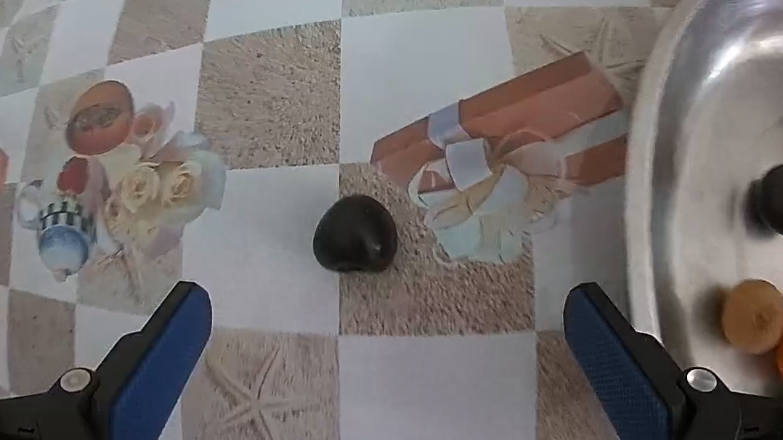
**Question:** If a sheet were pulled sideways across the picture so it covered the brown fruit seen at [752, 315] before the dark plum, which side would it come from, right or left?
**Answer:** Right

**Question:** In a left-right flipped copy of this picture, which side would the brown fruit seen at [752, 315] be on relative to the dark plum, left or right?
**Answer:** Left

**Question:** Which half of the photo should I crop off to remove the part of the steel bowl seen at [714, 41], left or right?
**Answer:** Right

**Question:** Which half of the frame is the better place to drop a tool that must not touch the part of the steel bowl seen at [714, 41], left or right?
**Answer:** Left

